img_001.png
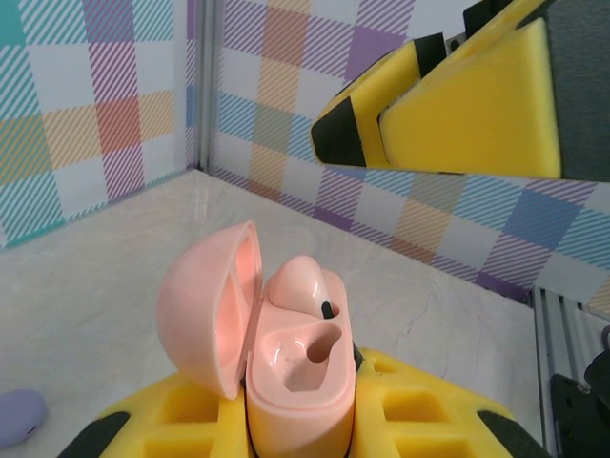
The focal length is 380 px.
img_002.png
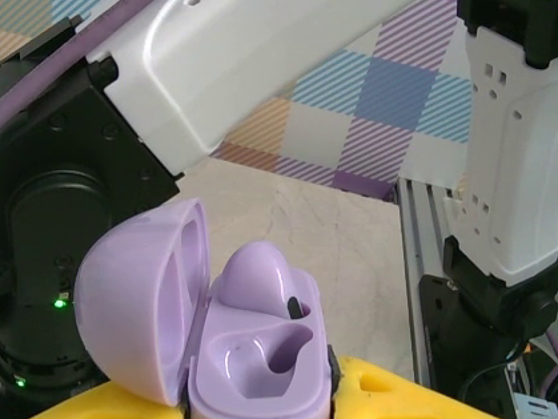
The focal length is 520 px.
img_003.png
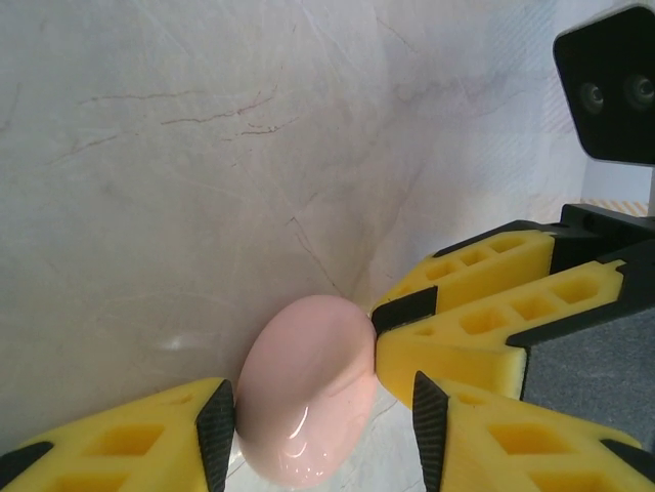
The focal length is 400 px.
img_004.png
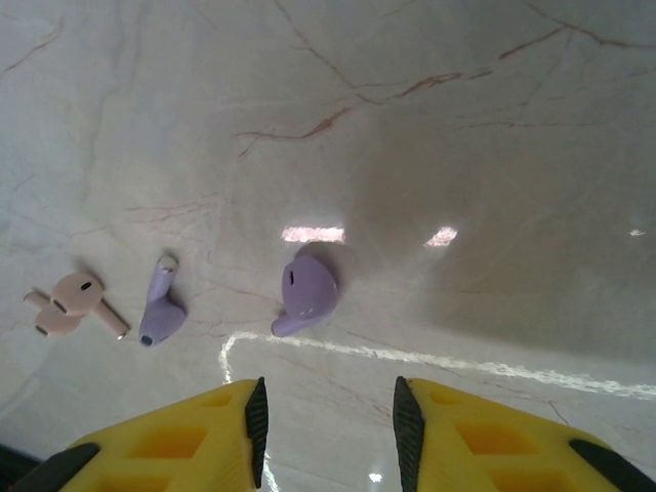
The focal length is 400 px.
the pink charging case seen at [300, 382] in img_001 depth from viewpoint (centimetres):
7
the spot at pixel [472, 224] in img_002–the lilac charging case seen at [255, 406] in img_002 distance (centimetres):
35
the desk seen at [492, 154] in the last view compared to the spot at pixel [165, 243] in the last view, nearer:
desk seen at [492, 154] in the last view
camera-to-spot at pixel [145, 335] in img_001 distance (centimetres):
44
